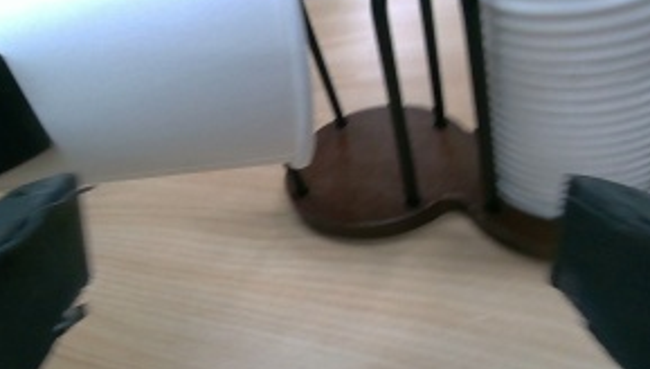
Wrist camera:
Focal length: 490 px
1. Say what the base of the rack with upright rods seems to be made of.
Dark wood
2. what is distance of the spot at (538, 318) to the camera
The depth is 204 millimetres.
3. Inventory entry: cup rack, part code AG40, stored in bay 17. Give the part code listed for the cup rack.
The part code for the cup rack is AG40.
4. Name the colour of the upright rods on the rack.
Black
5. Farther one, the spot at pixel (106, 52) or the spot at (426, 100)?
The spot at (426, 100) is the farther one.
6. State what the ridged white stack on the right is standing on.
The rack's dark brown base
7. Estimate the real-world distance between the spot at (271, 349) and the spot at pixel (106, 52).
Somewhere around 162 millimetres.
